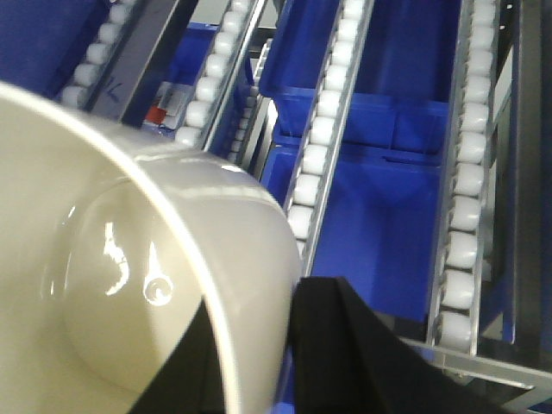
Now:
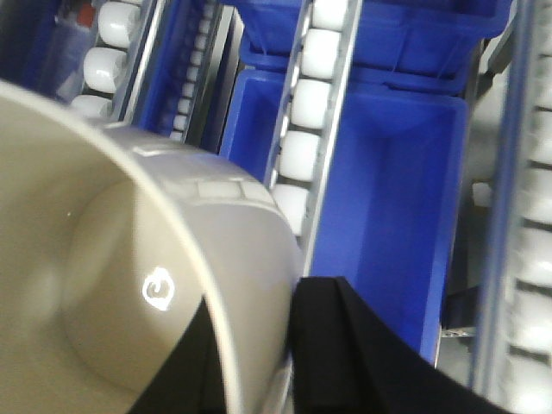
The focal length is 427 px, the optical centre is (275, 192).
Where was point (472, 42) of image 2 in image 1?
[443, 122]
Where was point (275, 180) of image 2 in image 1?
[299, 172]
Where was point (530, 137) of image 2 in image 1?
[454, 147]
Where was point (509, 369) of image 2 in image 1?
[445, 277]
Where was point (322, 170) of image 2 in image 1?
[328, 166]
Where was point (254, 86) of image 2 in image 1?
[282, 160]
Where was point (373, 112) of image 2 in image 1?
[376, 182]
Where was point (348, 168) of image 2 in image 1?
[358, 230]
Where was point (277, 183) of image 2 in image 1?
[300, 173]
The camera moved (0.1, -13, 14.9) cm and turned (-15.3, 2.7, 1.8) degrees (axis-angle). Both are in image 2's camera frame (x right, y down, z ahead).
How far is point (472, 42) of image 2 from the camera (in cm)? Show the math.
Match in image 1: (443, 122)
Lens distortion: small
With the camera's turn undone = (443, 122) rotated by (15.3, -2.7, -1.8) degrees = (429, -7)
Parallax in y = -7 − 42 = -49 px
Pixels from centre = -7 − 192 = -199 px
Depth = (focal length × move down − pixels from centre × move ahead) ÷ parallax = (427 × (-13) − (-199) × 14.9) ÷ (-49) = (-5551 − (-2965.1)) ÷ (-49) = -2585.9 ÷ (-49) = 52.8 cm
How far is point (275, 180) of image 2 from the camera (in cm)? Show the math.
Match in image 1: (299, 172)
Lens distortion: small
With the camera's turn undone = (299, 172) rotated by (15.3, -2.7, -1.8) degrees = (277, 53)
Parallax in y = 53 − 180 = -127 px
Pixels from centre = 53 − 192 = -139 px
Depth = (focal length × move down − pixels from centre × move ahead) ÷ parallax = (427 × (-13) − (-139) × 14.9) ÷ (-127) = (-5551 − (-2071.1)) ÷ (-127) = -3479.9 ÷ (-127) = 27.4 cm
